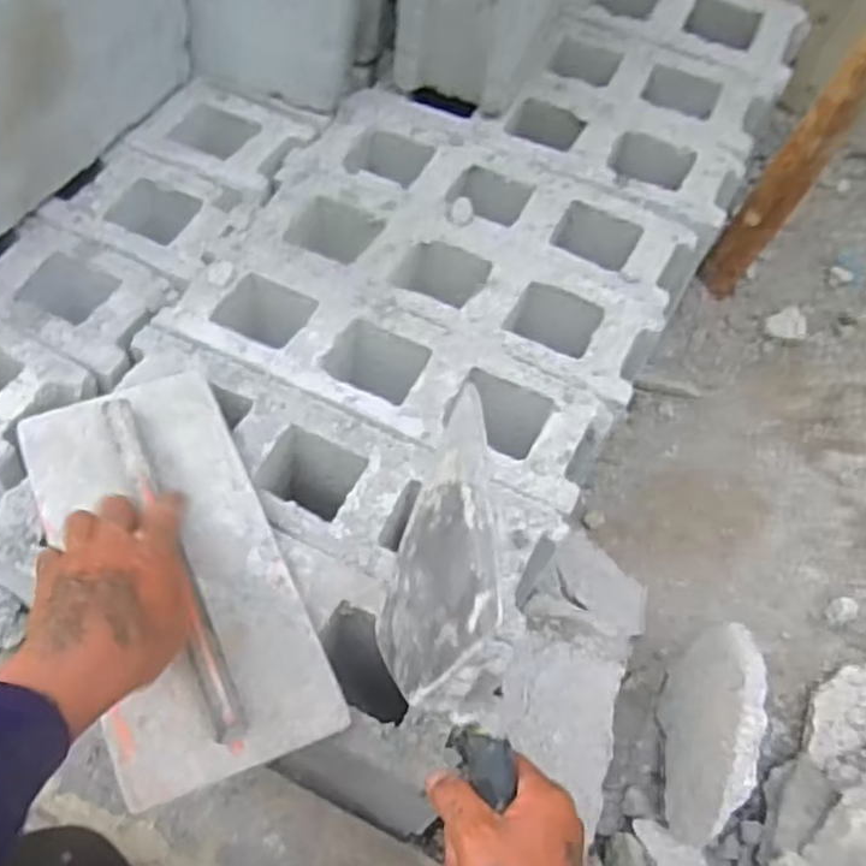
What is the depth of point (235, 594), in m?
0.536
